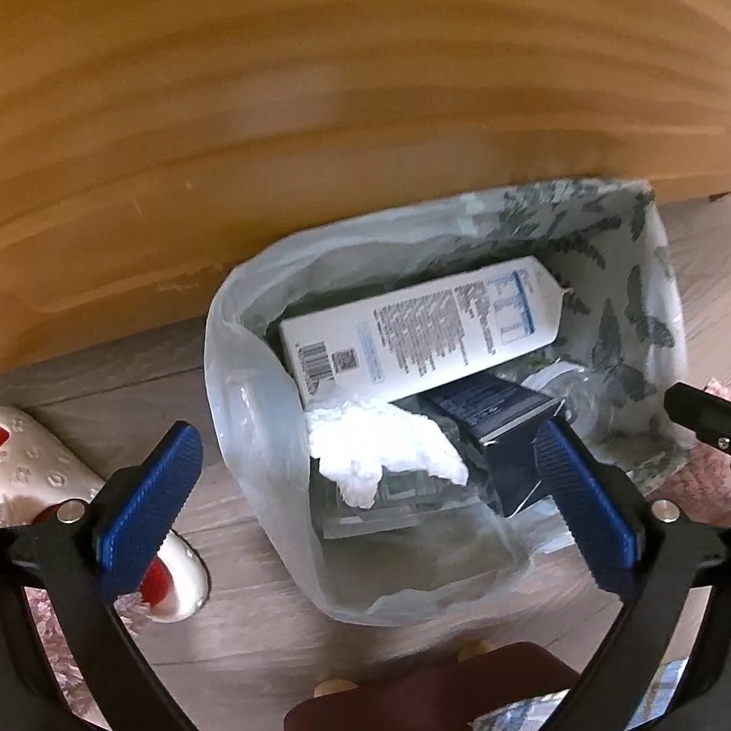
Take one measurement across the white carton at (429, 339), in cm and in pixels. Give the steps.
True span ≈ 7.0 cm
Endpoints: (415, 285), (441, 384)
Span in the image = √((441 - 415)² + (384 - 285)²) = 102 px
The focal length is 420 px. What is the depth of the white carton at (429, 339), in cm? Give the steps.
Depth = focal length · true span / span in the image = 420 · 7.0 / 102 = 28.8 cm
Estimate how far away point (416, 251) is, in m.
0.221
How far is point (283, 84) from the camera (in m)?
0.086
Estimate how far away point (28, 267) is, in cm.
11.6
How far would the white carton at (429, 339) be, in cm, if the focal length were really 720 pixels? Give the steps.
Depth = focal length · true span / span in the image = 720 · 7.0 / 102 = 49.4 cm
